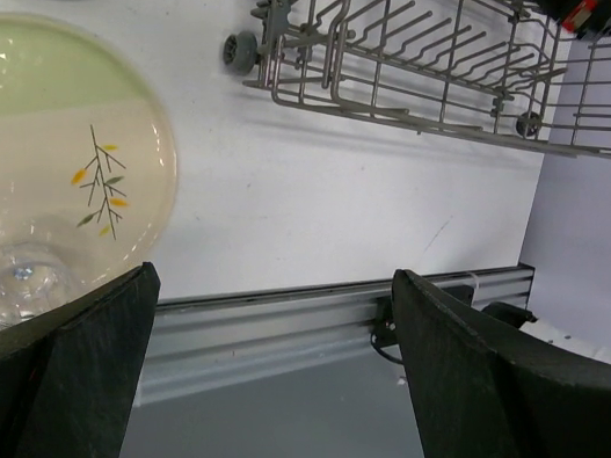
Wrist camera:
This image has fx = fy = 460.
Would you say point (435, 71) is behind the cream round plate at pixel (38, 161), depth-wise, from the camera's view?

Yes

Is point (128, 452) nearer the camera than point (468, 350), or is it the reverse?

Point (468, 350)

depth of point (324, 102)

18.4 in

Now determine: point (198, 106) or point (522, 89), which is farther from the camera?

Point (522, 89)

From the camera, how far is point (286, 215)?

18.7 in

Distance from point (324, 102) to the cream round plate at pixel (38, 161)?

10.6 in

